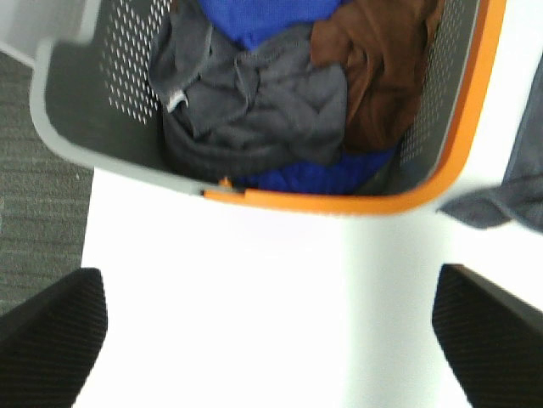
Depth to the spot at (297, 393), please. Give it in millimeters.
approx. 402 mm
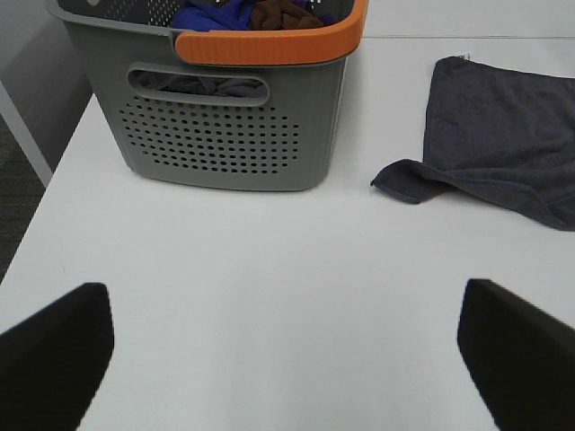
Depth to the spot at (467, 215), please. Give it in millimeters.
approx. 461 mm
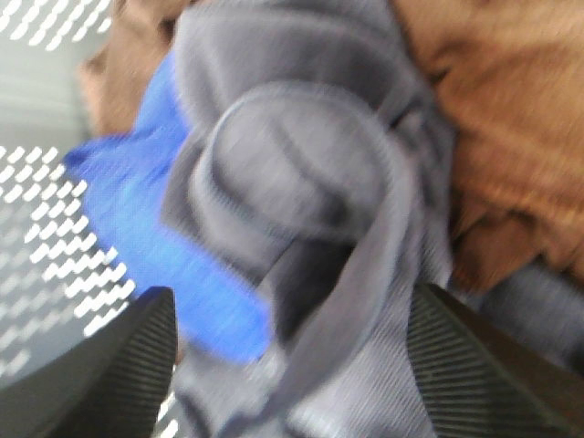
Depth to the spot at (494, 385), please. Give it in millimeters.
approx. 77 mm
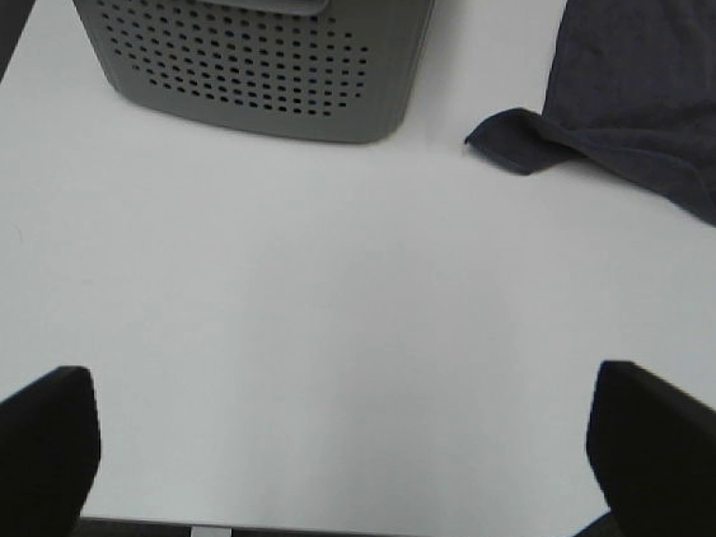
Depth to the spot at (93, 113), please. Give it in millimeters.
approx. 462 mm
